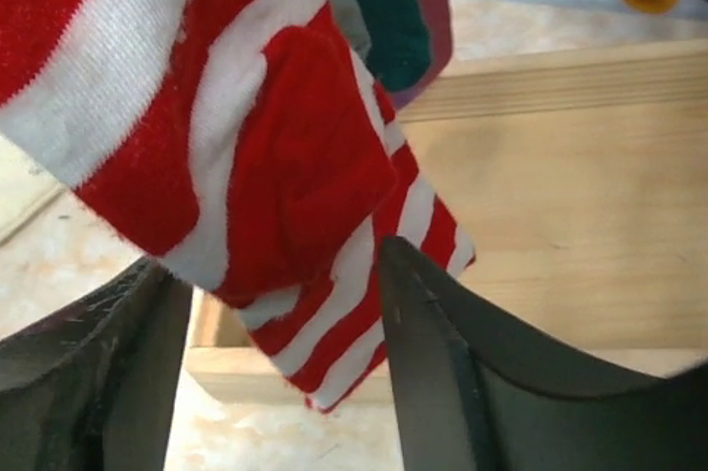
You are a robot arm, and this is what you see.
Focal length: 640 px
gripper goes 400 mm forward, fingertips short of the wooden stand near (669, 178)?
nope
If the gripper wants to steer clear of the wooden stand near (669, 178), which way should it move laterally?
left
